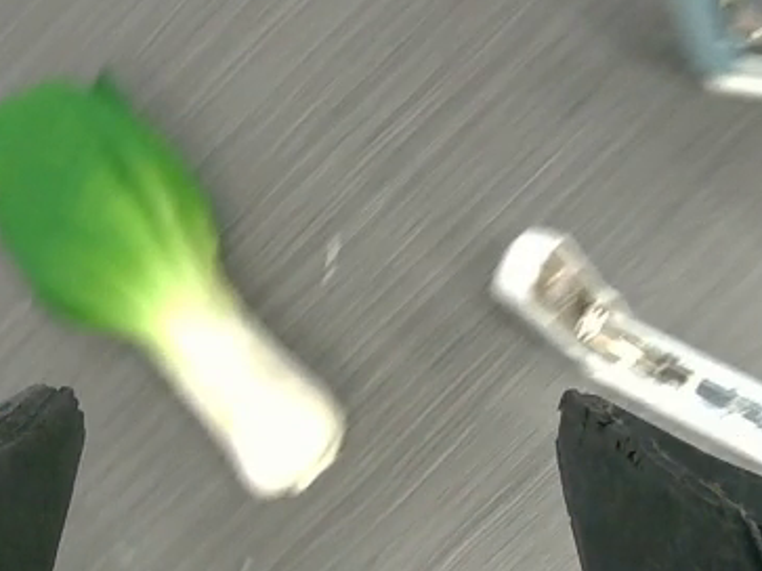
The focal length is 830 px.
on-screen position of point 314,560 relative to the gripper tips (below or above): Below.
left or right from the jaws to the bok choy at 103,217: Left.
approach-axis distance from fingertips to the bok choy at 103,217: 19.6cm.
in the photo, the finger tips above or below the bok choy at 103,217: Below.
